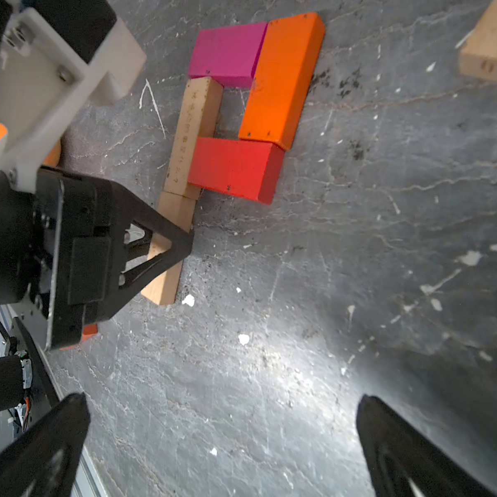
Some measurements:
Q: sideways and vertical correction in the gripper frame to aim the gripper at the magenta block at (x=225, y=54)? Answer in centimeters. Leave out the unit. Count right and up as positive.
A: -0.2, 11.2
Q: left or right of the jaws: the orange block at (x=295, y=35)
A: right
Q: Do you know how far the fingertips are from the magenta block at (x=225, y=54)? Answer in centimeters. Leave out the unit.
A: 18.2
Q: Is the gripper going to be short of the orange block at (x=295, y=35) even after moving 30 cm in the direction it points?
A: nope
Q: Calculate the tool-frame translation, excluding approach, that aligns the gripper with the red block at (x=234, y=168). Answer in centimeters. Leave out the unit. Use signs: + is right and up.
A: 0.3, 5.4
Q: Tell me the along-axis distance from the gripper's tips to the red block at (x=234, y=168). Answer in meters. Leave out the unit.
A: 0.103
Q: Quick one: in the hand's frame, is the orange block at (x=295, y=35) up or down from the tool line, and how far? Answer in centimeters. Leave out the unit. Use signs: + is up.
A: 11.6
